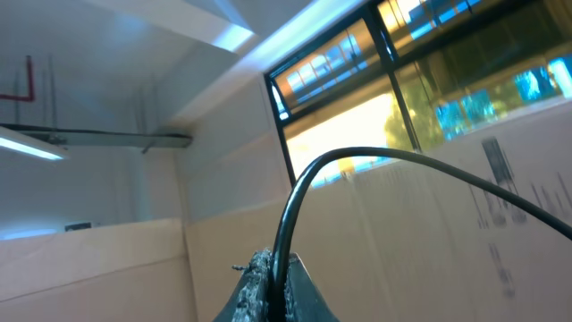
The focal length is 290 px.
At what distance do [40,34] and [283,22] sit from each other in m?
1.891

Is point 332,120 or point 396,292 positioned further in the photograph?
point 332,120

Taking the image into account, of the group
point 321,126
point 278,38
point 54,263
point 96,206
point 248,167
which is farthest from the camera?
point 96,206

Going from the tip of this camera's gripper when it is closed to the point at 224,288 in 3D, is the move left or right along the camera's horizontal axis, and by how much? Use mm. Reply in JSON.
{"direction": "left", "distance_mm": 174}

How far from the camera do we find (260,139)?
2764 mm

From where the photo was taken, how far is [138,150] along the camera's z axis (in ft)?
11.970

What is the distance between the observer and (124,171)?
345.7cm

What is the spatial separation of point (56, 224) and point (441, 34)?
3809 mm

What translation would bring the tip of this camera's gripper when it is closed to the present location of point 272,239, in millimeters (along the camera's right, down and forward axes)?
(-28, 161, 619)

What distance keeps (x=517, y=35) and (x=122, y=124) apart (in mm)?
3882

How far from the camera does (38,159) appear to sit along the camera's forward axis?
2966 millimetres

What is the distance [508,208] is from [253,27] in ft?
7.718

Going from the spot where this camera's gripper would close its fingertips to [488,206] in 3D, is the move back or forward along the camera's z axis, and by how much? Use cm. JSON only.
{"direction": "forward", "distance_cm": 32.7}

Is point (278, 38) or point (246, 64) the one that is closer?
point (278, 38)

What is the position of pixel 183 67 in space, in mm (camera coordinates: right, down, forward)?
(-1051, -968, 3046)

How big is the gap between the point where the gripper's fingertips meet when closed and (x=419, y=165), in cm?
45.0

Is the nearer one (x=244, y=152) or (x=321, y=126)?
(x=321, y=126)

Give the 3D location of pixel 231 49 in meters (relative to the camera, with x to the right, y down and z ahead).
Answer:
(-0.426, -0.906, 2.390)

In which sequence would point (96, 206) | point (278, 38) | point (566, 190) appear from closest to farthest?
point (566, 190) → point (278, 38) → point (96, 206)

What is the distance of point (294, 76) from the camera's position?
8.906 ft

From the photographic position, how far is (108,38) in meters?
2.437

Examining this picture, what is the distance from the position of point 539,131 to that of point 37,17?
2.914 m

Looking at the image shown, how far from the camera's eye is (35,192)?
2863 millimetres

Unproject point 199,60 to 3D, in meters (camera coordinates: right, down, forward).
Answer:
(-0.831, -0.983, 2.872)

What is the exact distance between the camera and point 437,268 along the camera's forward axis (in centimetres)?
47.0

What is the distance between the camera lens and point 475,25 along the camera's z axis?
6.129 feet

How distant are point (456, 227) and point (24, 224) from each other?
3.592 m
